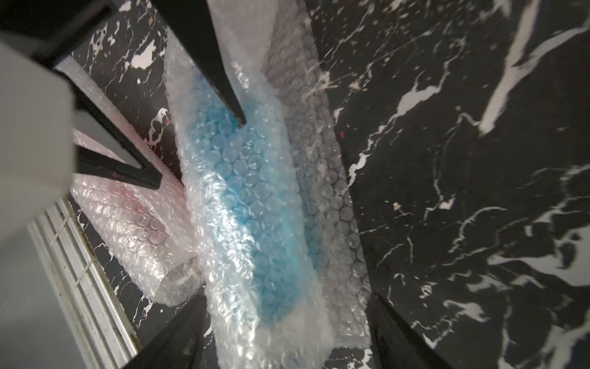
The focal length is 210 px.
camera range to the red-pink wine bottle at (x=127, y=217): 15.9 centimetres
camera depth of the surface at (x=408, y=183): 14.8 centimetres
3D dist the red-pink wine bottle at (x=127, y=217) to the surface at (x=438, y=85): 24.5 centimetres
